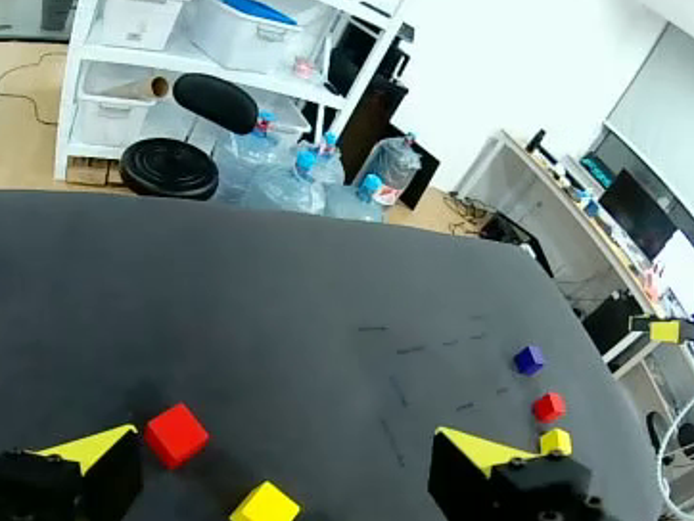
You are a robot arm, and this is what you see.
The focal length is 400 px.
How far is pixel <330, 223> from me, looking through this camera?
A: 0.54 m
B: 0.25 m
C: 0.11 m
A
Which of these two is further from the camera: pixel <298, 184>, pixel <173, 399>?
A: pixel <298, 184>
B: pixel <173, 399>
A
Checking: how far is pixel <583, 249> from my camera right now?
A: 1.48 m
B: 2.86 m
B
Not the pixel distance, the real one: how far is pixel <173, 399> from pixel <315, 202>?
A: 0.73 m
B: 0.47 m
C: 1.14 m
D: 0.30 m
C
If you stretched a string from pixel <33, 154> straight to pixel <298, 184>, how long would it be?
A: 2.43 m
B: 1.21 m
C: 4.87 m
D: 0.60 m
B
